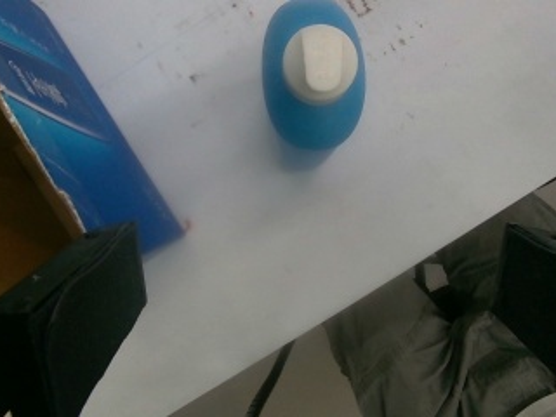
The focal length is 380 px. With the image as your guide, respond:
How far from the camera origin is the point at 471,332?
1.579ft

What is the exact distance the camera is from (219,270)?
0.35 metres

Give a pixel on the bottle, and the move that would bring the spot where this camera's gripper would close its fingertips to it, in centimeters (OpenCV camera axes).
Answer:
(313, 82), offset (0.5, -5.9, 4.1)

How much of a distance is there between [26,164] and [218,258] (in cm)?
19.6

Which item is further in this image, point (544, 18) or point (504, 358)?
point (504, 358)

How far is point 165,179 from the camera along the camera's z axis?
35.1 centimetres

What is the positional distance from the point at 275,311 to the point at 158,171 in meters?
0.17

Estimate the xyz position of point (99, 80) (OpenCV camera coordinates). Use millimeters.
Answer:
(-164, -118, 346)

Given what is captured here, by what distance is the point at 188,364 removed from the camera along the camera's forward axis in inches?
14.05

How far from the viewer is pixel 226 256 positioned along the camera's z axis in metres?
0.35

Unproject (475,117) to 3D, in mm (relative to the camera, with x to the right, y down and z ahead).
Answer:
(184, -85, 351)

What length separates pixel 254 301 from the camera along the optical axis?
14.00 inches

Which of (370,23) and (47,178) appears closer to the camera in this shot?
(47,178)

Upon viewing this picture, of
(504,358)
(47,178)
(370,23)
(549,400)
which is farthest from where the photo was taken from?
(504,358)

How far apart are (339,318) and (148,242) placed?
11.87 inches

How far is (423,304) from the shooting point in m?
0.51

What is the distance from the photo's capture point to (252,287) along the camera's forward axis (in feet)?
1.17

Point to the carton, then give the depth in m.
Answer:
(58, 122), 0.232 m

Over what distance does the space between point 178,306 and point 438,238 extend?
0.25 metres
